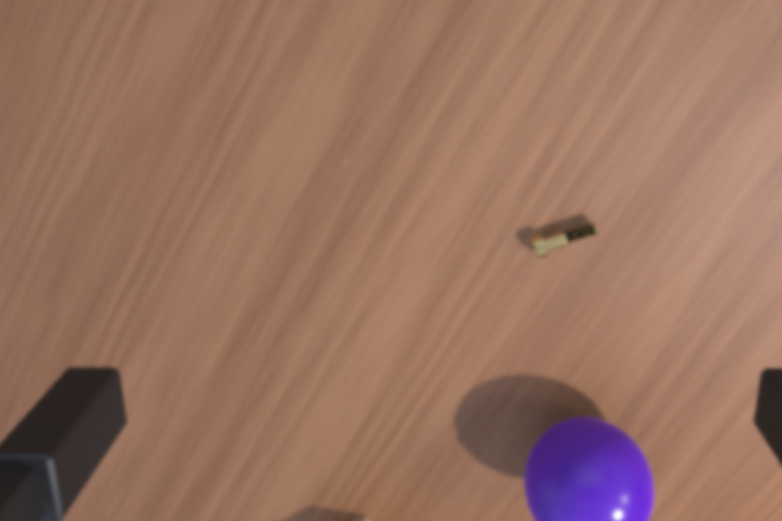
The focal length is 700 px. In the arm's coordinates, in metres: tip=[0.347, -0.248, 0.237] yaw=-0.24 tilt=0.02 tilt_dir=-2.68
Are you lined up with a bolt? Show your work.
Bolt: pixel (559, 239)
Going straight down, the gripper lands at: (449, 140)
Error right in the image ≈ 0.044 m
Error up in the image ≈ -0.038 m
Image right, in the arm's axes = (cos(yaw), sin(yaw)) = (cos(-0.24), sin(-0.24)) = (0.971, -0.238)
Image up, in the arm's axes = (-sin(yaw), cos(yaw)) = (0.238, 0.971)
Move = error right × image right + error up × image up = 0.044 × (0.971, -0.238) + (-0.038) × (0.238, 0.971) = (0.034, -0.047) m
Goal = tip + move = (0.347, -0.248) + (0.034, -0.047) = (0.381, -0.295) m
Length of the move = √(0.034² + (-0.047)²) = 0.058 m
Lined up (within 0.02 m)? 0.058 ≥ 0.02, so no
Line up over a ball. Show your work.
Ball: pixel (589, 488)
Going straight down, the gripper lands at: (449, 140)
Error right in the image ≈ 0.055 m
Error up in the image ≈ -0.123 m
Image right, in the arm's axes = (cos(yaw), sin(yaw)) = (cos(-0.24), sin(-0.24)) = (0.971, -0.238)
Image up, in the arm's axes = (-sin(yaw), cos(yaw)) = (0.238, 0.971)
Move = error right × image right + error up × image up = 0.055 × (0.971, -0.238) + (-0.123) × (0.238, 0.971) = (0.024, -0.133) m
Goal = tip + move = (0.347, -0.248) + (0.024, -0.133) = (0.371, -0.381) m
Length of the move = √(0.024² + (-0.133)²) = 0.135 m
Lined up before moving (within 0.02 m)? 0.135 ≥ 0.02, so no
